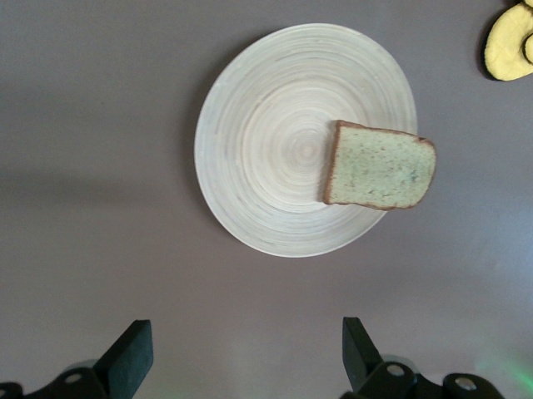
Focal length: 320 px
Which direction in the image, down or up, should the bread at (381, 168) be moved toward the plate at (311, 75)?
up
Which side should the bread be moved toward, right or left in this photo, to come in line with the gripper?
left
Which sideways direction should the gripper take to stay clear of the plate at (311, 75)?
left
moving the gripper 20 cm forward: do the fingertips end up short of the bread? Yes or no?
yes
